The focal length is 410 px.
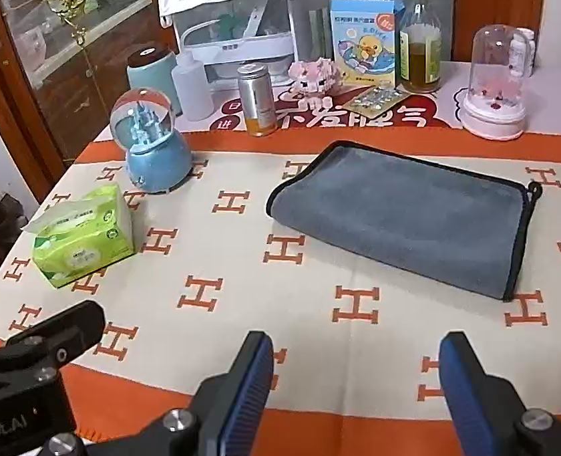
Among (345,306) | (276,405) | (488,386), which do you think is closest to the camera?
(488,386)

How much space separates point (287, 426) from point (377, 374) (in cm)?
9.5

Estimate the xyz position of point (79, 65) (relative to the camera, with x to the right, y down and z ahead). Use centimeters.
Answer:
(-72.8, -55.6, 123.7)

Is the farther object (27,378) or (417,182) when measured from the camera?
(417,182)

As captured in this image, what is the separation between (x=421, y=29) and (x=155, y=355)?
641mm

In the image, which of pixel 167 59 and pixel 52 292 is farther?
pixel 167 59

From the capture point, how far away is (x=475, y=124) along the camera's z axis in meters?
0.57

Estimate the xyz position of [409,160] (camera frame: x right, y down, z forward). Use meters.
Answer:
(0.176, -0.094, 0.539)

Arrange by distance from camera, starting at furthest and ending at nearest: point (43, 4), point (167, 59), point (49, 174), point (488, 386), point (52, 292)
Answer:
point (49, 174) > point (43, 4) > point (167, 59) > point (52, 292) > point (488, 386)

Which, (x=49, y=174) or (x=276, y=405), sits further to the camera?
(x=49, y=174)

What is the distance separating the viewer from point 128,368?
0.40m

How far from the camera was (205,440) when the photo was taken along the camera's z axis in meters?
0.08

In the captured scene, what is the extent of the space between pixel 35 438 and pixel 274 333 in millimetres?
315

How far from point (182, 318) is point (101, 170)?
15.72 inches

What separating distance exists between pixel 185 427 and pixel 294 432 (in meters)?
0.28

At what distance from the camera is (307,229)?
18.66 inches

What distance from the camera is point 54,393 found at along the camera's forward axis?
0.10 meters

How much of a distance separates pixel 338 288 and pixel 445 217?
0.512 ft

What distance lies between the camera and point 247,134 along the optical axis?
680 millimetres

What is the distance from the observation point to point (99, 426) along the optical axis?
35.6 centimetres

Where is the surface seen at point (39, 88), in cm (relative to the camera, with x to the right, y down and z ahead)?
(-86.6, -47.6, 119.8)

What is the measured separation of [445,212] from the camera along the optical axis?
45.9 cm

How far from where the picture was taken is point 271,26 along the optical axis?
0.71 m
